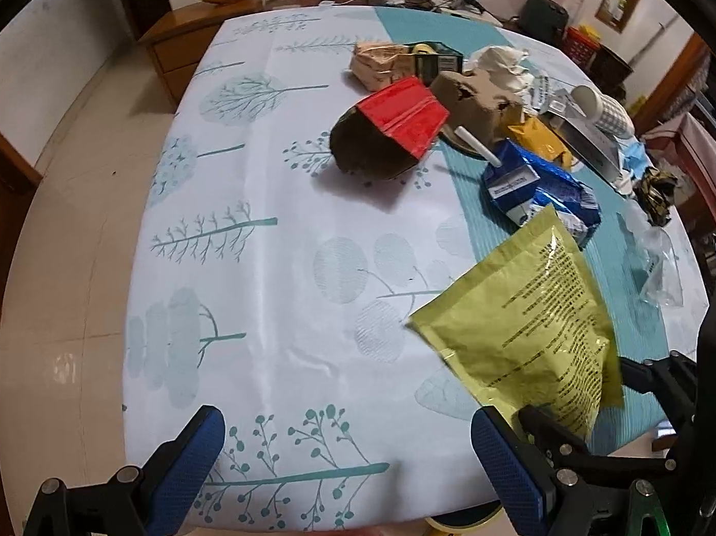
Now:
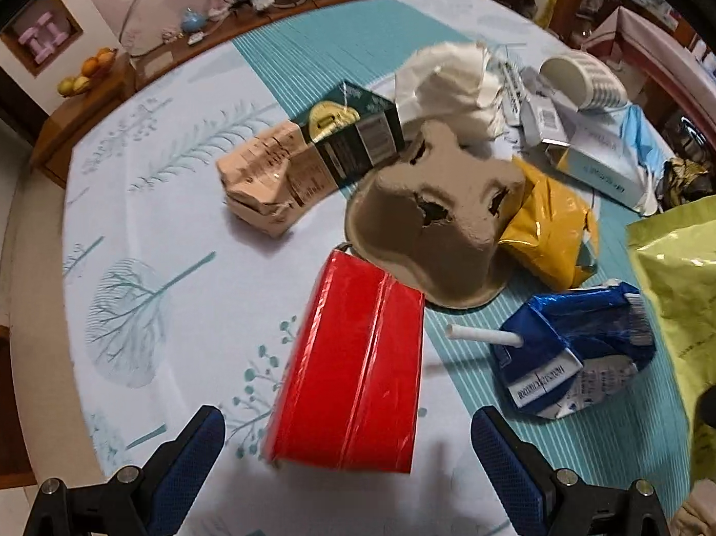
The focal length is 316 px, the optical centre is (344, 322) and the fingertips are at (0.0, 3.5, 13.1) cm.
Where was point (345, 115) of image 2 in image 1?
[434, 52]
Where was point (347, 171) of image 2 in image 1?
[424, 80]
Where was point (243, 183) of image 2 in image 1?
[368, 54]
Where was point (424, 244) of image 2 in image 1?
[455, 110]
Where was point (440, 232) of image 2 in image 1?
[466, 103]
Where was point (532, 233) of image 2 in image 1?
[521, 130]
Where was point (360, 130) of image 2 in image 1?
[440, 60]
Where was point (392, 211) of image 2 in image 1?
[444, 89]
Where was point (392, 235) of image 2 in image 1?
[441, 100]
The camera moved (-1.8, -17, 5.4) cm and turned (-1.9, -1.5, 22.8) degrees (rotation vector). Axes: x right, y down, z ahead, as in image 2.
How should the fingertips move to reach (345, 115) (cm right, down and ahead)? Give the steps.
Same point in image 1: (434, 52)
Lens distortion: too large to triangulate
Depth by eye: about 15.2 cm
Right of the camera: about 0.0 cm
Down from the camera: about -11.8 cm
From the fingertips = (right, down, depth) - fingertips = (0.0, -11.8, 15.2) - (0.0, 3.5, 13.1) = (0.0, -15.3, 2.1) cm
Between the fingers? no
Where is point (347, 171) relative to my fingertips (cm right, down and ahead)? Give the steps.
Same point in image 1: (424, 80)
Lens distortion: too large to triangulate
Depth by eye: about 17.2 cm
Right of the camera: about 0.2 cm
Down from the camera: about -8.9 cm
From the fingertips = (right, down, depth) - fingertips = (0.2, -8.9, 17.2) - (0.0, 3.5, 13.1) = (0.2, -12.4, 4.1) cm
Between the fingers? no
